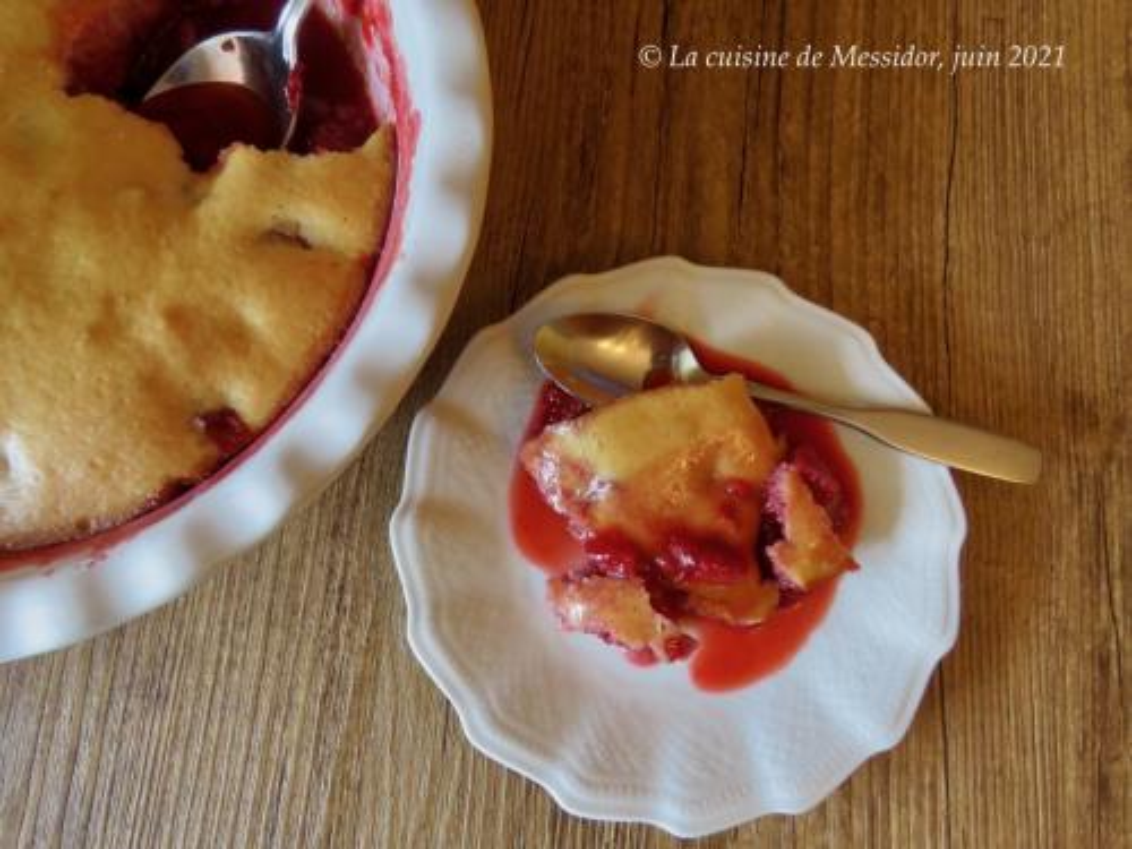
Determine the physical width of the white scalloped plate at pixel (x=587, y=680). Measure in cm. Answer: 16.3 cm
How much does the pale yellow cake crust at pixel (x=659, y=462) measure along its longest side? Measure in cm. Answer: 7.1 cm
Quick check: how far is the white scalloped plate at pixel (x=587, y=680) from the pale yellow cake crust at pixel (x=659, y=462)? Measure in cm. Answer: 6.7 cm
